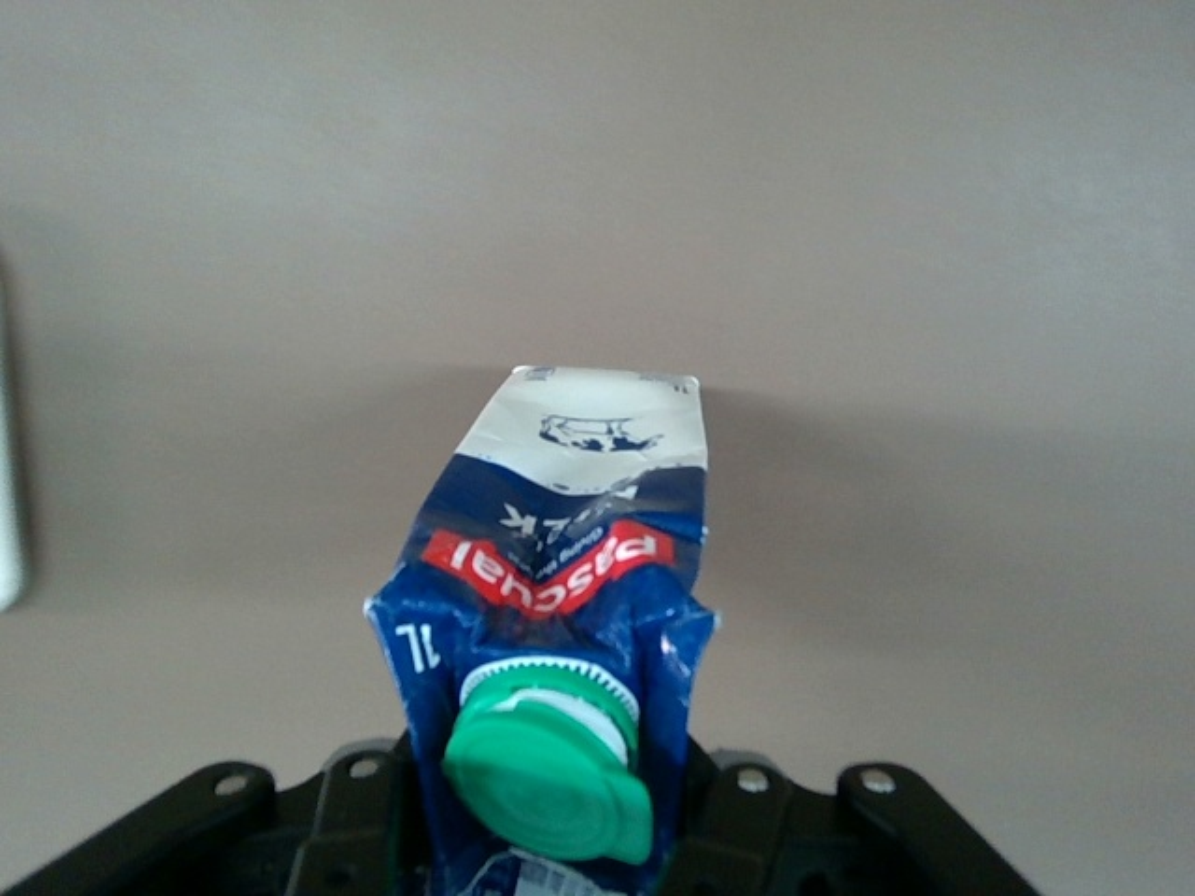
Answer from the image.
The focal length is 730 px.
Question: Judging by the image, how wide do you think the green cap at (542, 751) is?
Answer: Probably around 33 millimetres.

